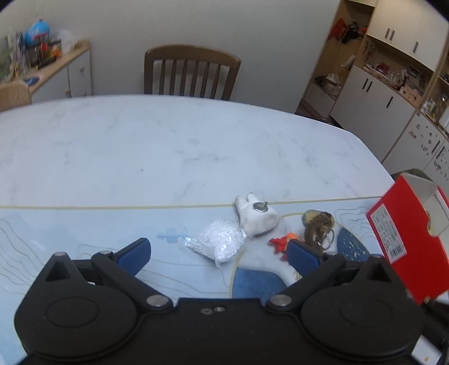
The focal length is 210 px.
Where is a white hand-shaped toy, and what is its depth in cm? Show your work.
Location: (259, 218)
Opposite edges: (239, 217), (274, 209)
Size in pixels = √((274 - 239)² + (217 - 209)²) = 36 px
Physical size ≈ 4.3 cm
Distance = focal length × physical size / size in pixels = 210 × 4.3 / 36 = 25.1 cm
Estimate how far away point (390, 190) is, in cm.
26.9
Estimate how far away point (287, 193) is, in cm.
31.3
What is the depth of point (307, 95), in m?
2.72
